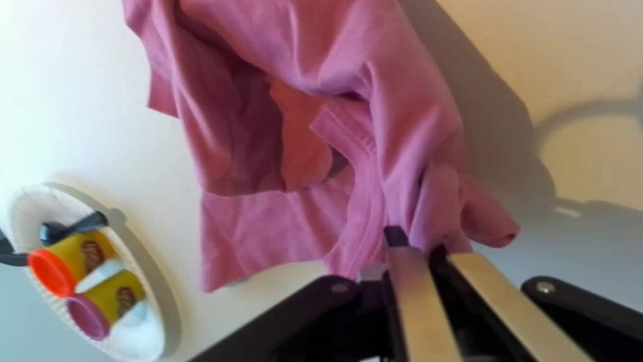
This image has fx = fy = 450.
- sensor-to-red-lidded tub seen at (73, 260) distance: 41.2 centimeters
